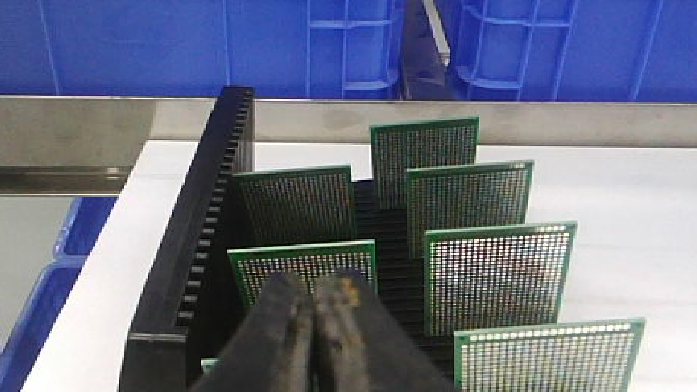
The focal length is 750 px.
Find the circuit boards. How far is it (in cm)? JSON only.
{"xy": [496, 278], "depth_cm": 32.8}
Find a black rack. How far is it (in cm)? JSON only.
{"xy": [189, 261], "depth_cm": 29.0}
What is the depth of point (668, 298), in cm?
43.3
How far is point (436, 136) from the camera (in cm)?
41.5
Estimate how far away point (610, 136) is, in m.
0.617
